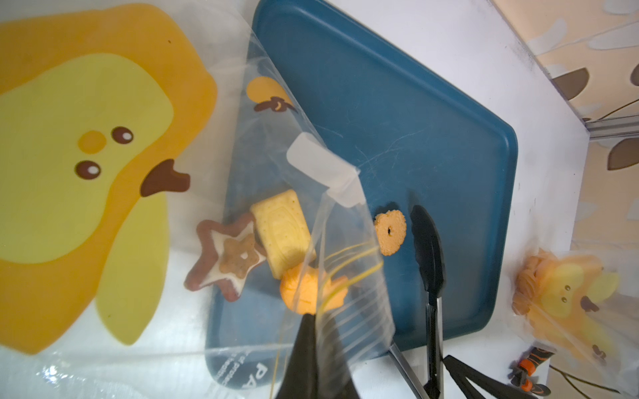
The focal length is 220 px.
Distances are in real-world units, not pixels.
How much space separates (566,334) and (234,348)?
450 mm

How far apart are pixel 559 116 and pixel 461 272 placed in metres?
0.38

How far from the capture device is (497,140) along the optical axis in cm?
30.8

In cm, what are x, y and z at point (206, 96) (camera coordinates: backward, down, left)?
(-14.2, -6.1, 7.1)

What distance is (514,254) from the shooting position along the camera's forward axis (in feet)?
1.21

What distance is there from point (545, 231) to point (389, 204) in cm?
42.1

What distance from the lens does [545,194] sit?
16.23 inches

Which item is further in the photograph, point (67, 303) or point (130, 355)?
point (130, 355)

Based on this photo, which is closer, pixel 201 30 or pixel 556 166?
pixel 201 30

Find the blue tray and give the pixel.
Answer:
(398, 103)

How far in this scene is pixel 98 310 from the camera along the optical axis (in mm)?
124

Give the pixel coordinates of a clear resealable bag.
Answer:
(270,138)

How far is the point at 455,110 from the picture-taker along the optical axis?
0.26 metres

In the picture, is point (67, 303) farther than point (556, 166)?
No

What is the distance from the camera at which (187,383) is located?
0.15 meters

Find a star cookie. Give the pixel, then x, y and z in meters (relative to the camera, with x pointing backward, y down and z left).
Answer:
[228, 255], at (-0.151, 0.036, 0.061)

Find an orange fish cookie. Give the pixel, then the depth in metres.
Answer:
(304, 287), 0.153 metres

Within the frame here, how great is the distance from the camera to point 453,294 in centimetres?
28.4

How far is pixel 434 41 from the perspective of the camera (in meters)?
0.24

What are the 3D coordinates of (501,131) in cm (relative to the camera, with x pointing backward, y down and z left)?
(-30.7, -8.6, -25.3)

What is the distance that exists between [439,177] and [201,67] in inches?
9.61

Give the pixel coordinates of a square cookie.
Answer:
[281, 231]
